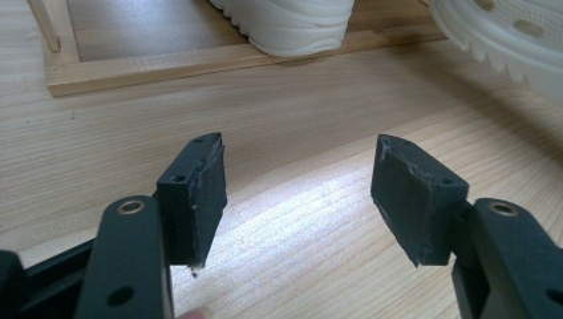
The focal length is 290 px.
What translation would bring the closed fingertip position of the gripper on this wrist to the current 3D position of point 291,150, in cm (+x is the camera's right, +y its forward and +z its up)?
(0.2, 9.3, 0.2)

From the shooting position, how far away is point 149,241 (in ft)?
0.203

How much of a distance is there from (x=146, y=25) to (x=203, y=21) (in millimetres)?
50

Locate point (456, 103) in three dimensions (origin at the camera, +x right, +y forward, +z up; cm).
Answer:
(17.1, 28.0, 5.5)

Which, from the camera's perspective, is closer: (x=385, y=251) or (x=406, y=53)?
(x=385, y=251)

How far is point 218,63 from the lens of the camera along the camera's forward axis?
9.02 inches

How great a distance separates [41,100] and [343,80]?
8.92 inches

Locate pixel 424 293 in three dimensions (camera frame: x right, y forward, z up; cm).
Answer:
(8.0, 16.0, -7.4)

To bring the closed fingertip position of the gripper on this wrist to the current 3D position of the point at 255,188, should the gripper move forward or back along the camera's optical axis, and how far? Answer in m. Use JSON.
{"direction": "forward", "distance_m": 0.069}

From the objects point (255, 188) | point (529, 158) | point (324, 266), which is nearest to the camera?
point (324, 266)

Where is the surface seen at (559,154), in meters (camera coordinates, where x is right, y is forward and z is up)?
(0.257, 0.264, 0.005)

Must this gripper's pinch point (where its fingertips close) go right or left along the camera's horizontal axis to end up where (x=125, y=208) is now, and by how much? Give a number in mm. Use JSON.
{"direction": "left", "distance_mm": 45}

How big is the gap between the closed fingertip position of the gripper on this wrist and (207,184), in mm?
36

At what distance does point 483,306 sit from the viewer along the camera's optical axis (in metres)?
0.061

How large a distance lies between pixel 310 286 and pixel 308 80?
0.170 m

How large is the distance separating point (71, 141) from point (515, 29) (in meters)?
0.348

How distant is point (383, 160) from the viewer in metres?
0.102

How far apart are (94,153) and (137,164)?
0.025 meters

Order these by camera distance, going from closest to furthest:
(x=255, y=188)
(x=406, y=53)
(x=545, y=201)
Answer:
1. (x=255, y=188)
2. (x=545, y=201)
3. (x=406, y=53)

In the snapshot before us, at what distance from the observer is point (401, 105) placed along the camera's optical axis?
0.848ft

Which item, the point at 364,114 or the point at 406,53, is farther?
the point at 406,53

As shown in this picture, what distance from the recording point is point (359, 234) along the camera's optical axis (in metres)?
0.172

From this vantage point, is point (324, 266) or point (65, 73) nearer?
point (324, 266)

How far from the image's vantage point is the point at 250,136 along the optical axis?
20.1 centimetres

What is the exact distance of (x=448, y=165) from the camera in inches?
8.85

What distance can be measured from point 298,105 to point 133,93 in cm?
12.0

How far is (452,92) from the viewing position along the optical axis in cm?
29.0
